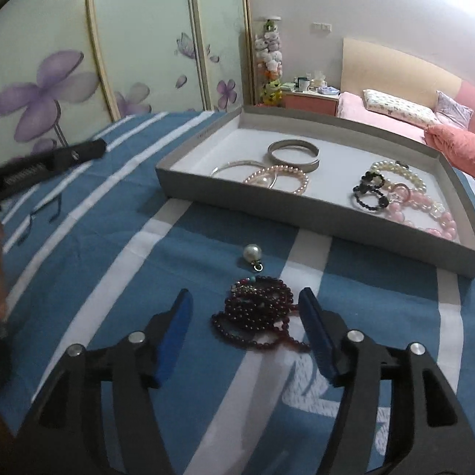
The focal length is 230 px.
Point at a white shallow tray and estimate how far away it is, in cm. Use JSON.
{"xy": [349, 145], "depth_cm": 26.9}
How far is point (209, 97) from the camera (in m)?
1.344
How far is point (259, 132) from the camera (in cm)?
30.4
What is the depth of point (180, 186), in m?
0.196
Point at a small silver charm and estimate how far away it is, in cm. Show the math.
Pixel: (251, 253)
Opposite edges: (251, 243), (253, 269)
Apparent size = sqrt((253 - 251)^2 + (269 - 243)^2) = 26 px
True size ≈ 1.8 cm
Distance from the camera = focal length * true size / apparent size = 230 * 1.8 / 26 = 15.9 cm
